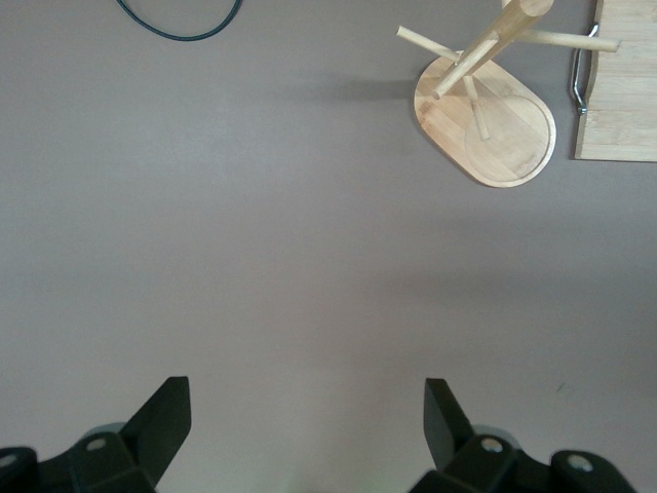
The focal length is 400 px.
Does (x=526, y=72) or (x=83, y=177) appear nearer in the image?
(x=526, y=72)

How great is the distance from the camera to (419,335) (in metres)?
0.630

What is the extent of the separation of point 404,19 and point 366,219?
0.284 metres

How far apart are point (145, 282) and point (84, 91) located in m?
0.300

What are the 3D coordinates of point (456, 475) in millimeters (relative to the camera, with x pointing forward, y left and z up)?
(91, -29, -52)

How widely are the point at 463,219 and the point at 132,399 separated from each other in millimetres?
620

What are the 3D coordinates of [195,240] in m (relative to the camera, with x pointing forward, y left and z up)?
(0.619, 0.212, 0.016)

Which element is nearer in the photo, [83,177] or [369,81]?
[369,81]

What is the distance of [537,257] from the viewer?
1.967 feet

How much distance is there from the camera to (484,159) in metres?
0.569

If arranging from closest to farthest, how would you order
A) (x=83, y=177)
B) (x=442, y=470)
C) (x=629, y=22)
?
(x=442, y=470) < (x=629, y=22) < (x=83, y=177)

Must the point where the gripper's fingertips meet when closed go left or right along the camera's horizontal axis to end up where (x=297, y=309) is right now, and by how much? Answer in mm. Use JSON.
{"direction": "left", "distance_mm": 45}

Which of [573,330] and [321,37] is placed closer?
[321,37]

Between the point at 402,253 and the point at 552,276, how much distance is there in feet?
0.761

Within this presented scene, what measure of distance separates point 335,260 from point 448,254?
0.565 feet

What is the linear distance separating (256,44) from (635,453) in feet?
2.876

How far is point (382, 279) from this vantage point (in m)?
0.617

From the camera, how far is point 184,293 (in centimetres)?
63.6

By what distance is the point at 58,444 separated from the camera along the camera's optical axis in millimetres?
698

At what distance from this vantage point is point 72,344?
2.169 ft

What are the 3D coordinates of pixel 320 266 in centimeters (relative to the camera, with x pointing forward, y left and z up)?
(61.8, 1.7, -2.4)

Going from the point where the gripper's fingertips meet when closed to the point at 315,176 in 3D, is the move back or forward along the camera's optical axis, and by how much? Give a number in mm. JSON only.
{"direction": "forward", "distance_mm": 429}

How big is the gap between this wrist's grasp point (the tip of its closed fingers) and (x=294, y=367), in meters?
0.505

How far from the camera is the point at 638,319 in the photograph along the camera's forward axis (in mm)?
610

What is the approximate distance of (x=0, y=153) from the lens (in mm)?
608

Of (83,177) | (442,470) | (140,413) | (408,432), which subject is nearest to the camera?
(442,470)

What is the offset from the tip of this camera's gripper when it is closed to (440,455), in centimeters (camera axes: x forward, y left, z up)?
(-3.8, -4.5, -0.3)
